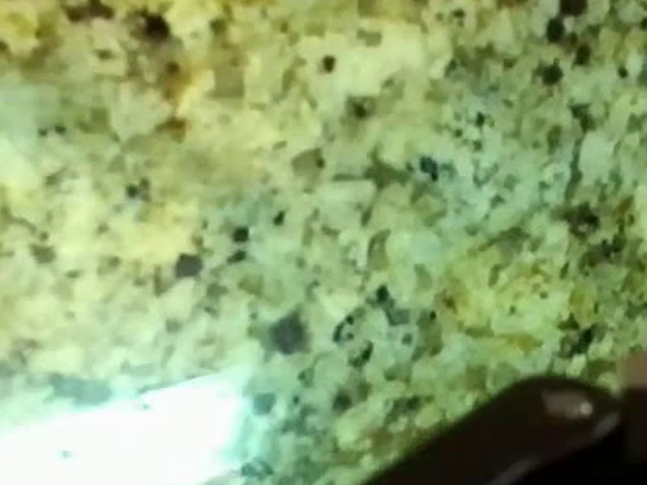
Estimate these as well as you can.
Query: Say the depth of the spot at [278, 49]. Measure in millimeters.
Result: I'd estimate 221 millimeters.
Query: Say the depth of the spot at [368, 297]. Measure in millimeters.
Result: I'd estimate 246 millimeters.
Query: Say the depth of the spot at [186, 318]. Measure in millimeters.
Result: I'd estimate 230 millimeters.
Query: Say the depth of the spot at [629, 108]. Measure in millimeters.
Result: I'd estimate 261 millimeters.
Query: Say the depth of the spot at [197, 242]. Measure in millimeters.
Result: I'd estimate 226 millimeters.
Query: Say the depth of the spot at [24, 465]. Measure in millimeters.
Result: I'd estimate 226 millimeters.
